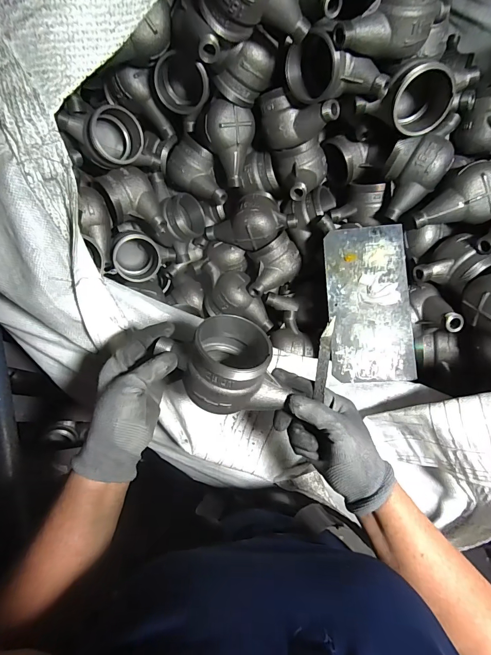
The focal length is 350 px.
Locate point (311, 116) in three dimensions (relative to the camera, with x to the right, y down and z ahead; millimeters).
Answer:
(96, -307, 503)

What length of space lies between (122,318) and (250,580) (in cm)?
31.1

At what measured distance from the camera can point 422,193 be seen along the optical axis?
1.714ft

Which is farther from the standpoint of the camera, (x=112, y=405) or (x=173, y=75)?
(x=173, y=75)

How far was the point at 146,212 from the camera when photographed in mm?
575

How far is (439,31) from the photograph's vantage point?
472 millimetres

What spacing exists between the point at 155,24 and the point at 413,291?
50.7 centimetres

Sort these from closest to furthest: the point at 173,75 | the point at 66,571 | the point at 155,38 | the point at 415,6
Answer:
the point at 66,571, the point at 415,6, the point at 155,38, the point at 173,75

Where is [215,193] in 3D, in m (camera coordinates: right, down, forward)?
(-0.052, -0.235, 0.607)

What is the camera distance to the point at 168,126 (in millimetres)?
590

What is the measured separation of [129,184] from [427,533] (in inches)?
23.79

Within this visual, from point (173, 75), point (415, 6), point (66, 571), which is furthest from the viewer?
point (173, 75)

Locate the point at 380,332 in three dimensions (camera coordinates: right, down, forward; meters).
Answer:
(0.204, 0.008, 0.525)

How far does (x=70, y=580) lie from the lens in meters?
0.301

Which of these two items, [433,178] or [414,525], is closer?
[414,525]

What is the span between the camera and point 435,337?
565 mm

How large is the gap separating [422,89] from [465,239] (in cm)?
21.7

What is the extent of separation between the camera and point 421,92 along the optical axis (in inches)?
19.16

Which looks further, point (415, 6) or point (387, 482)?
point (415, 6)

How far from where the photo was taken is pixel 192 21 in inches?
16.62

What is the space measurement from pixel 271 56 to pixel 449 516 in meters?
0.688

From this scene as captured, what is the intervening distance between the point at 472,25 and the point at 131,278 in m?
0.892

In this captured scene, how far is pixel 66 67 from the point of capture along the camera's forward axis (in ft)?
1.051
